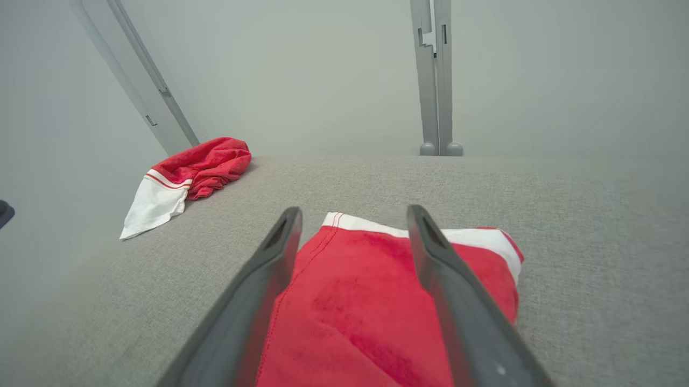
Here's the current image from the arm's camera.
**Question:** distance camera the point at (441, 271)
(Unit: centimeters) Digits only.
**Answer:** 7.8

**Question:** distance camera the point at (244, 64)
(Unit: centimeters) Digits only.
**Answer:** 81.0

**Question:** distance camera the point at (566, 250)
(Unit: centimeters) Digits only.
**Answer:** 20.9

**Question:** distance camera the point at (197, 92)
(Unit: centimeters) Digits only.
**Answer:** 99.1

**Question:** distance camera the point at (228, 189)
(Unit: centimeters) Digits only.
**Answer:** 45.7

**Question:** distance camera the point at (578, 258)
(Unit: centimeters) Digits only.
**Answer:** 20.2

